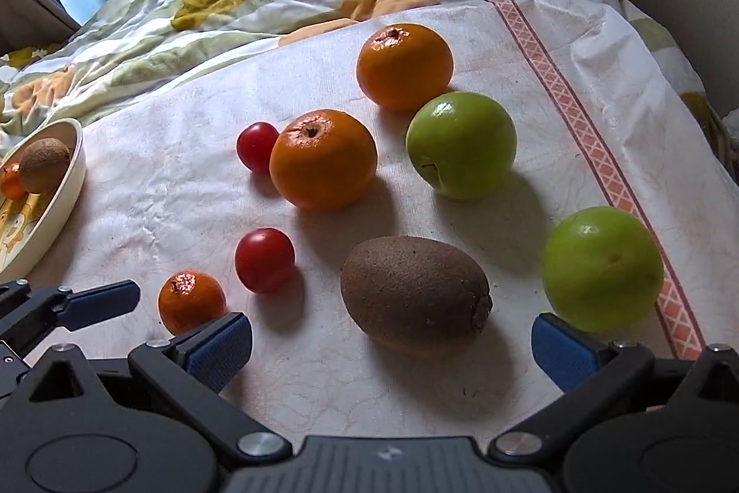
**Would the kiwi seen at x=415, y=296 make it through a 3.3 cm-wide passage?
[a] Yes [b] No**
b

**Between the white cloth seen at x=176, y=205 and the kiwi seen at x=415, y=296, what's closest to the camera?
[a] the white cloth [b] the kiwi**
b

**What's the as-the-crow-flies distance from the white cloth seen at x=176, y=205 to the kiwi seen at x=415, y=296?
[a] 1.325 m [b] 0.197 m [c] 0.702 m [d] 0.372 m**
b

